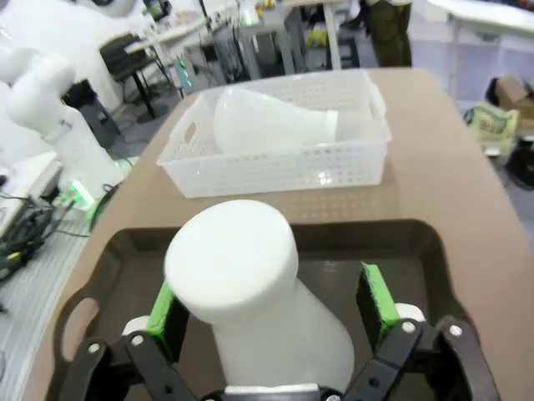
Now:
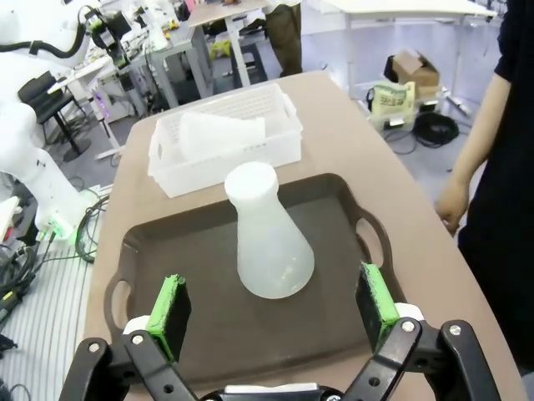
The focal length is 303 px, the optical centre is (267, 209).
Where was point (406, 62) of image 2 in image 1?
[511, 87]
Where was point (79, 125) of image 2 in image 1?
[160, 90]
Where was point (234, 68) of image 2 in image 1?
[328, 59]
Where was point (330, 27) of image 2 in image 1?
[434, 37]
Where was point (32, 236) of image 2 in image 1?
[56, 198]
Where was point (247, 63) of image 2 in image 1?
[343, 57]
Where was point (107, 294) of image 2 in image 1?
[63, 313]
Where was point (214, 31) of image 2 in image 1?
[313, 19]
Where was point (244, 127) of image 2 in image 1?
[306, 120]
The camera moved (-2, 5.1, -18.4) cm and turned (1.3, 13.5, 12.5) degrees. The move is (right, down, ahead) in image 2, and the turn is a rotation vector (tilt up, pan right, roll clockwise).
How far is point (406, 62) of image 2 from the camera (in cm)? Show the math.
Match in image 1: (511, 87)
Lens distortion: too large to triangulate
Depth ≈ 186.8 cm
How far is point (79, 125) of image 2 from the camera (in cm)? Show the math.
Match in image 1: (160, 90)
Lens distortion: too large to triangulate
Depth ≈ 315.5 cm
